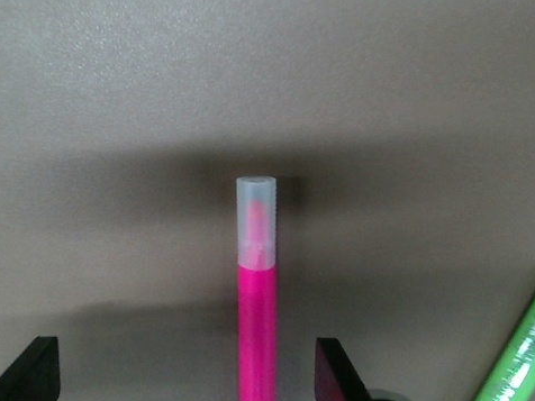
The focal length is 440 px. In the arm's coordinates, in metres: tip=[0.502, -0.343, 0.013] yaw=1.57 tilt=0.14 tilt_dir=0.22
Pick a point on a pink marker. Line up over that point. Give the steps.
Pink marker: at (255, 336)
Spot straight below the gripper: (190, 320)
Gap right in the image ≈ 0.027 m
Gap up in the image ≈ -0.001 m
Image right, in the arm's axes = (cos(yaw), sin(yaw)) = (cos(1.57), sin(1.57)) = (0.001, 1.000)
Image up, in the arm's axes = (-sin(yaw), cos(yaw)) = (-1.000, 0.001)
Move = gap right * image right + gap up * image up = 0.027 * (0.001, 1.000) + (-0.001) * (-1.000, 0.001) = (0.001, 0.027) m
Goal = tip + move = (0.502, -0.343) + (0.001, 0.027) = (0.503, -0.316) m
Length of the move = sqrt(0.001^2 + 0.027^2) = 0.027 m
Lined up already (within 0.02 m)? 0.027 >= 0.02, so no
